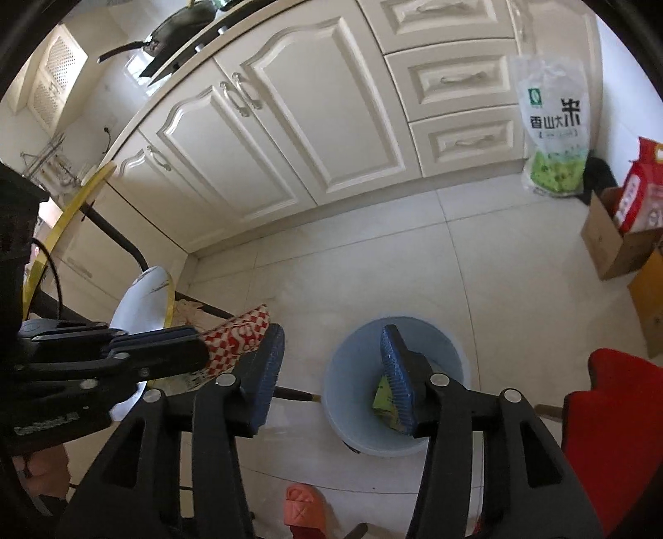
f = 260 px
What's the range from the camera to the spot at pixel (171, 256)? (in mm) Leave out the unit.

1189

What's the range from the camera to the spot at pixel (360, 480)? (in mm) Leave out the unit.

489

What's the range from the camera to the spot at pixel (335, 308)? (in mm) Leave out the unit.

810

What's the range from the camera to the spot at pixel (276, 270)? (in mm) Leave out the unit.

1014

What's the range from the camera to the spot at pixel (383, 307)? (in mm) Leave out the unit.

744

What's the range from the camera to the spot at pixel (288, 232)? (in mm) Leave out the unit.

1104

